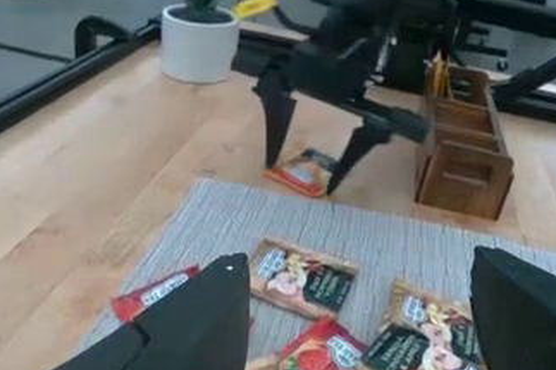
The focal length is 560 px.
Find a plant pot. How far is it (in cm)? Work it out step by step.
Pixel: (200, 43)
Endpoints: (191, 83), (202, 10)
Size in the image = sqrt((202 - 191)^2 + (83 - 10)^2) = 74 px
Real size ≈ 9.1 cm
Depth = focal length * real size / size in the image = 560 * 9.1 / 74 = 68.9 cm
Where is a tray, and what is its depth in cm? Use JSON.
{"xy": [463, 152], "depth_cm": 48.3}
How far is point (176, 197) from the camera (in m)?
0.465
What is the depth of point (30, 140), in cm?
50.8
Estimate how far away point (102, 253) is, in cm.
39.1
